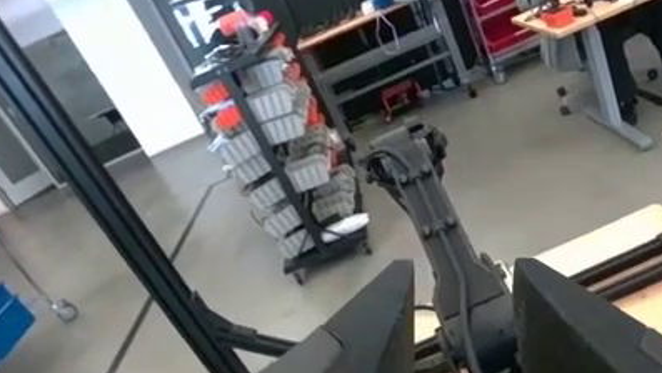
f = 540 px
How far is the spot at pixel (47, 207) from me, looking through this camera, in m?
About 6.021 metres from the camera.
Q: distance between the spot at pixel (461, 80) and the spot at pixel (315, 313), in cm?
Around 282.6 centimetres, point to point.
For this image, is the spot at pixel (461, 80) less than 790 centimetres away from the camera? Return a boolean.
True
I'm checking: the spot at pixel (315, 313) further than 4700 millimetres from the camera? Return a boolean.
False
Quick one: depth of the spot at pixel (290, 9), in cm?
The depth is 465.6 centimetres.
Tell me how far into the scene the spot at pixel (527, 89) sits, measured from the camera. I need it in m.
The camera is 4.130 metres from the spot at pixel (527, 89).
